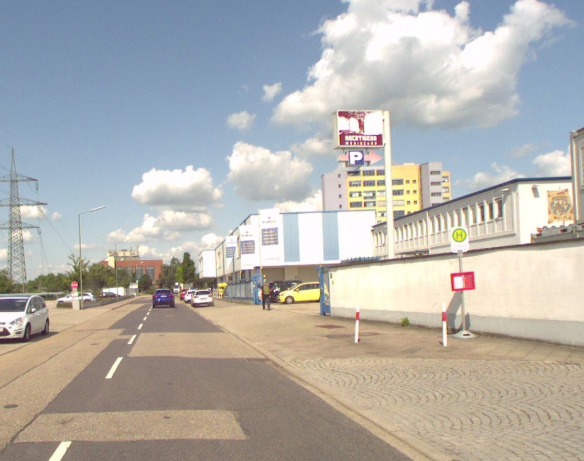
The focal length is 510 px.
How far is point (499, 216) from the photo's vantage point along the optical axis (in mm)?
43163

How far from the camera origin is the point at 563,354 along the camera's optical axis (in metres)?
10.9

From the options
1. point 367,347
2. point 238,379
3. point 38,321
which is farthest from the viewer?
point 38,321

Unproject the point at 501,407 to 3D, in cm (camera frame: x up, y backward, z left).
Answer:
(-216, -690, -241)

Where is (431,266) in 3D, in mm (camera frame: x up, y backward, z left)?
(-1053, -15533, -3570)

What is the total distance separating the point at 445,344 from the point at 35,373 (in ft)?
28.8

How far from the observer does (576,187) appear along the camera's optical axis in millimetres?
18185

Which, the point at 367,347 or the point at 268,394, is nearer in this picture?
the point at 268,394

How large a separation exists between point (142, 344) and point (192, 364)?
4.34m

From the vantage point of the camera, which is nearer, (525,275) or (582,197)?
(525,275)

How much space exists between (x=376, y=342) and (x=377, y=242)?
5174cm

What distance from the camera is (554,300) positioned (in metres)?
12.1

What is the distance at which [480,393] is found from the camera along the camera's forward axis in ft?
25.3

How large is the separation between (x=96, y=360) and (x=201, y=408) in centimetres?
550

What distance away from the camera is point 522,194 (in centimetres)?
4093

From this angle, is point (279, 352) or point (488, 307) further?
point (488, 307)

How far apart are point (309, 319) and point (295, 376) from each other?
11571 mm

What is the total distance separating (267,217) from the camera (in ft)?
127

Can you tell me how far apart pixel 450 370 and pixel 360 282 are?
9343 millimetres

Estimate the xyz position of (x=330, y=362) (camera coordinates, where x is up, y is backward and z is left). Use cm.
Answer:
(-267, -1076, -69)

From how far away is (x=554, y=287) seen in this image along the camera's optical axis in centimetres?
1204

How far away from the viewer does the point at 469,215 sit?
1865 inches

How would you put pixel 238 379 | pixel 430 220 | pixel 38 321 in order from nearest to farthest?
1. pixel 238 379
2. pixel 38 321
3. pixel 430 220
